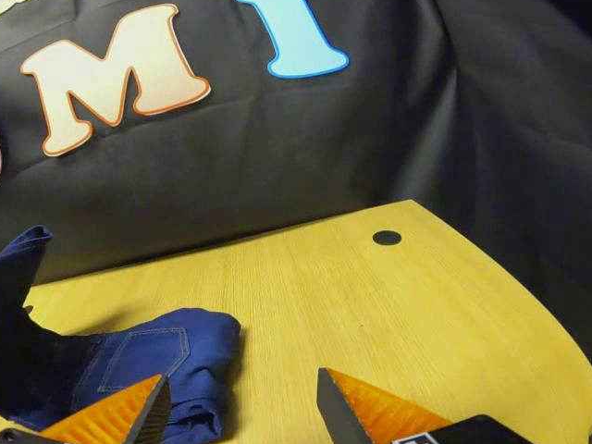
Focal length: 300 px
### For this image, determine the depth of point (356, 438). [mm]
81

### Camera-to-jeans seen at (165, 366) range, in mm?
289

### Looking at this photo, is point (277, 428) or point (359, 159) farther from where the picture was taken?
point (359, 159)

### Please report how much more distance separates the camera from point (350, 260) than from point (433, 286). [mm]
103

